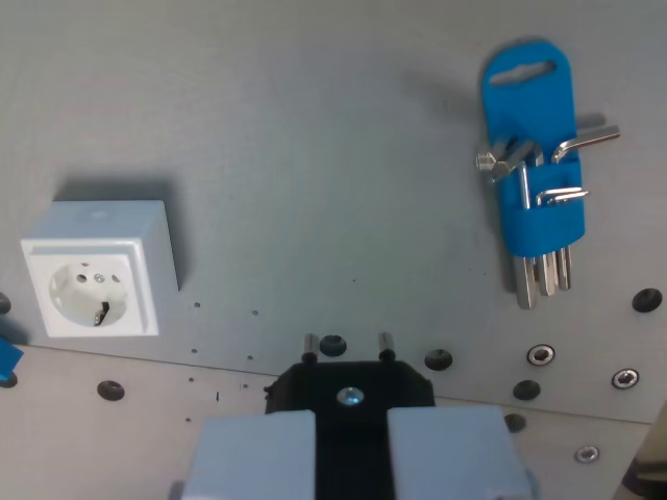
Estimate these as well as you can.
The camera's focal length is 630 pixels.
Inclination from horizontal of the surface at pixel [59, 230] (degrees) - 88°
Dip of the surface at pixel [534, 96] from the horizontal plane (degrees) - 8°
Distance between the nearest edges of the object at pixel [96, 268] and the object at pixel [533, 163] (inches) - 7 inches
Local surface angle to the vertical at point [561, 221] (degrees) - 68°
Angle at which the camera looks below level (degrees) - 61°
